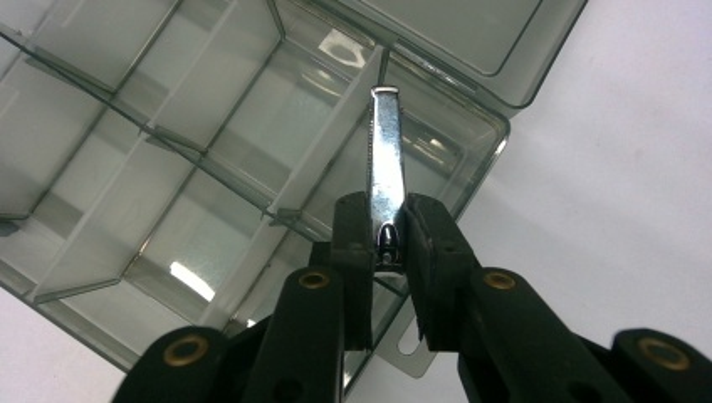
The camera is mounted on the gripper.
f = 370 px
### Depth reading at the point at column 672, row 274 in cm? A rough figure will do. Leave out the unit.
15

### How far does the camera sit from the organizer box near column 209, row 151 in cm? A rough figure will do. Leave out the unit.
15

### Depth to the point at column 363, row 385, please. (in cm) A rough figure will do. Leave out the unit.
15

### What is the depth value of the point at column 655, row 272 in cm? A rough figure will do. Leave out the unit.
15

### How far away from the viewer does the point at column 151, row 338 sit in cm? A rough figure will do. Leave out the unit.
15

